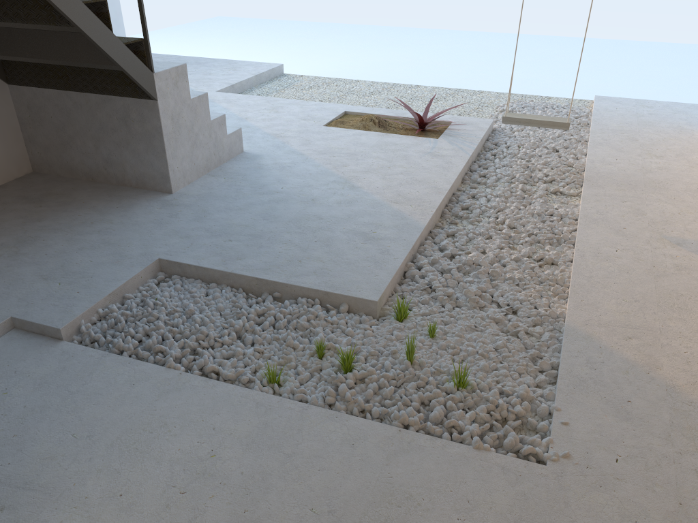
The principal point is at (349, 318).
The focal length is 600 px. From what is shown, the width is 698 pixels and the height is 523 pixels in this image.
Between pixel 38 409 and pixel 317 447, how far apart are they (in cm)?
106

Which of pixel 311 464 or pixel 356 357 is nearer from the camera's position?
pixel 311 464

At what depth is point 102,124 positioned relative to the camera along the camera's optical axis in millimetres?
3780

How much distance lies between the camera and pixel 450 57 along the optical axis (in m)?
12.1

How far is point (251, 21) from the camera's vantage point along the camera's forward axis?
648 inches

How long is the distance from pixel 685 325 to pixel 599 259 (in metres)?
0.66

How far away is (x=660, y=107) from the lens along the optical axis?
6.07m

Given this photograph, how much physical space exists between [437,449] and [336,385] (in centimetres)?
51

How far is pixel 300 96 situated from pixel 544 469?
556cm

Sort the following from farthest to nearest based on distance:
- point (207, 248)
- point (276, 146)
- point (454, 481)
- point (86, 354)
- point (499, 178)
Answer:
point (276, 146) → point (499, 178) → point (207, 248) → point (86, 354) → point (454, 481)

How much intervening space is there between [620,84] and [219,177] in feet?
28.3

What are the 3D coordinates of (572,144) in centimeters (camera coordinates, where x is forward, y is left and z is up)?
(512, -191, 149)

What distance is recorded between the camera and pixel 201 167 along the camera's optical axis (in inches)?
162

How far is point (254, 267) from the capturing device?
3038 millimetres

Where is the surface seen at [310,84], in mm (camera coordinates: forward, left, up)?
(7089, 454, 2762)

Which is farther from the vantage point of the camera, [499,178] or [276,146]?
[276,146]

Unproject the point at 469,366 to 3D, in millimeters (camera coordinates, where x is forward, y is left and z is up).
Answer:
(2505, -501, -202)

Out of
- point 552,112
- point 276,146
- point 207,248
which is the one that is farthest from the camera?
point 552,112

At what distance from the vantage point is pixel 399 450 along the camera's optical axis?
207 centimetres

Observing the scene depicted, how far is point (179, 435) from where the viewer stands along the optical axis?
6.96 feet

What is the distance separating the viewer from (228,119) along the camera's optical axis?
5.35 m

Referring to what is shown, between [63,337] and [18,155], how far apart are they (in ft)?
6.98

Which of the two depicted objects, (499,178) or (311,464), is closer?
(311,464)
